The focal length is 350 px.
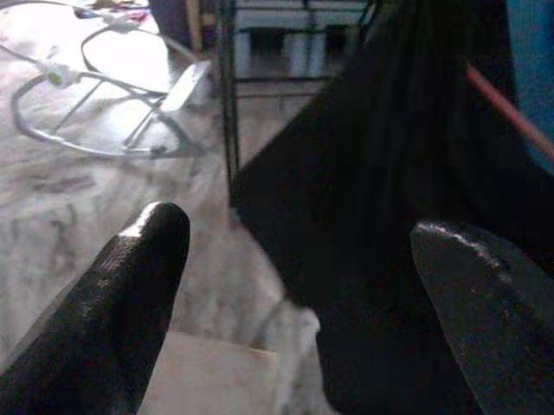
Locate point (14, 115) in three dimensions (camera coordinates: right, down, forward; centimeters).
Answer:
(-79.1, -27.1, 103.9)

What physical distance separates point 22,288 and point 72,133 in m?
0.582

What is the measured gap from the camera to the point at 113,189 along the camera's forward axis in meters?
1.016

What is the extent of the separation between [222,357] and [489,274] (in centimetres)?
75.0

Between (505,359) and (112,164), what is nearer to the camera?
(505,359)

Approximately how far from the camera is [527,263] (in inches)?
2.69

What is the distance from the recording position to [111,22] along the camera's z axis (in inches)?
46.46

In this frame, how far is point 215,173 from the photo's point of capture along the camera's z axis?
109.4cm

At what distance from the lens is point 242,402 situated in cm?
68.1

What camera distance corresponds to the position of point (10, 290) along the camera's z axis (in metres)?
0.796

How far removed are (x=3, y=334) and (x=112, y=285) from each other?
90.3cm

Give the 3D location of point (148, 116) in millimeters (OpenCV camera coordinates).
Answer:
(-475, -325, 1260)

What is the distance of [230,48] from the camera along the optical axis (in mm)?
761

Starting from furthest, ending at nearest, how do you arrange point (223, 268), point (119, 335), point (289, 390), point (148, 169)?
point (148, 169) → point (223, 268) → point (289, 390) → point (119, 335)

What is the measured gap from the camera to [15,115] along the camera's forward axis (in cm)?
104.0

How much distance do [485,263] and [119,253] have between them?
2.88 inches

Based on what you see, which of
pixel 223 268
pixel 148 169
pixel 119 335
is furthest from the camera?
pixel 148 169

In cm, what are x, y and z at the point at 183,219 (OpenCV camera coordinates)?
(-2.7, 0.3, 9.7)

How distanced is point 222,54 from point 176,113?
1.013 feet

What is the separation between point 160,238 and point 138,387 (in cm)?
3.1

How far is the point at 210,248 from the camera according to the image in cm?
90.9

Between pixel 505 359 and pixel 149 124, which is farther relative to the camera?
pixel 149 124

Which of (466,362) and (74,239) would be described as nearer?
(466,362)
